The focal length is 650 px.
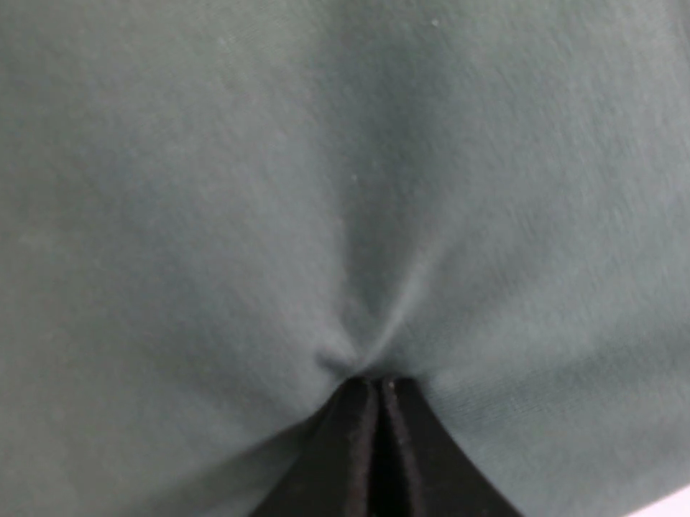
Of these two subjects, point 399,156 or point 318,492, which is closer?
point 318,492

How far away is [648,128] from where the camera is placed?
0.336 ft

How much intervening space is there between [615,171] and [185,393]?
3.09 inches

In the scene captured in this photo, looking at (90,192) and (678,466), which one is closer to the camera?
(90,192)

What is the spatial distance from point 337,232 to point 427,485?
1.63 inches

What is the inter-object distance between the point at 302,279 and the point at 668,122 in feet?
0.21

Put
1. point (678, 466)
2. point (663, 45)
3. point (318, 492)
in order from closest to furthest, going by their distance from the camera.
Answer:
point (318, 492) → point (663, 45) → point (678, 466)

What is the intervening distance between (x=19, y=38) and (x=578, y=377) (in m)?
0.10

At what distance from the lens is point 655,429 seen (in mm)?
118

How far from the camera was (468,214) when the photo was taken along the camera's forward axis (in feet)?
0.34

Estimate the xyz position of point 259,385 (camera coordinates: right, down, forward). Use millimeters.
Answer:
(-14, 21, 108)

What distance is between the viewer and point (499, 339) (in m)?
0.11

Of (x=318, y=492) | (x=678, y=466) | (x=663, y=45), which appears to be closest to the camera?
(x=318, y=492)

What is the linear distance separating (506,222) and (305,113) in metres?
0.04

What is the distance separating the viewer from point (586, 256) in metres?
0.11

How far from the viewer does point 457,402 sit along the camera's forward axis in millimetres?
114

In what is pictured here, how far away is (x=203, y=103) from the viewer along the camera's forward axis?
0.10 metres

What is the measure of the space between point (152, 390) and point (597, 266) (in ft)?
0.25

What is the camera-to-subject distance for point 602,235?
106 mm

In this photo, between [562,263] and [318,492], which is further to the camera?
[562,263]

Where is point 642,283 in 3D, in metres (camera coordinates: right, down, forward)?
(0.051, 0.004, 0.110)

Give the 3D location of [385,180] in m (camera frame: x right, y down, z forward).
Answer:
(0.006, -0.012, 0.101)

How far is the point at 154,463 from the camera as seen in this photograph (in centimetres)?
10.9
